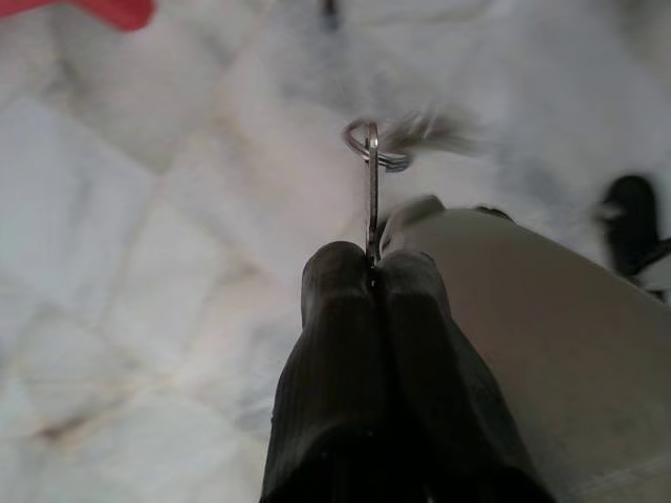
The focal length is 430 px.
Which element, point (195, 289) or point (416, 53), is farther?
point (195, 289)

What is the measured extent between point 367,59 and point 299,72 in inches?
3.75

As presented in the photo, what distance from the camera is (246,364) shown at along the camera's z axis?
27.35 inches

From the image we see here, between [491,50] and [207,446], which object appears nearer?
[491,50]

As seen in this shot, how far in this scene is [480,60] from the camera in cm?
55.8

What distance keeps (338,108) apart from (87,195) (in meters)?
0.416

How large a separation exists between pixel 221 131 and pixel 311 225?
188 mm

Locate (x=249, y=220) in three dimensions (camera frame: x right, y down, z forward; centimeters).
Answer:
(-13.9, -4.6, 63.6)

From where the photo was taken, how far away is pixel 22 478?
0.858 m

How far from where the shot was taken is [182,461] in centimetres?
80.8

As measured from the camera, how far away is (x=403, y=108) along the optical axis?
583 millimetres

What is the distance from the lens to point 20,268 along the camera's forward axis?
740 millimetres

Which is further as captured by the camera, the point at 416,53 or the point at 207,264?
the point at 207,264

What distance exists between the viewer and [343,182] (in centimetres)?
60.9

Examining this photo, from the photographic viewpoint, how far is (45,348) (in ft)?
2.584

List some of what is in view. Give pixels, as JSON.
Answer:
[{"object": "thin metal key", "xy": [371, 211]}]

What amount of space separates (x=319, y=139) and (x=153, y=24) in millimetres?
284

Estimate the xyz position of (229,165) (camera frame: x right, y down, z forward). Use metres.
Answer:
(-0.165, -0.127, 0.621)
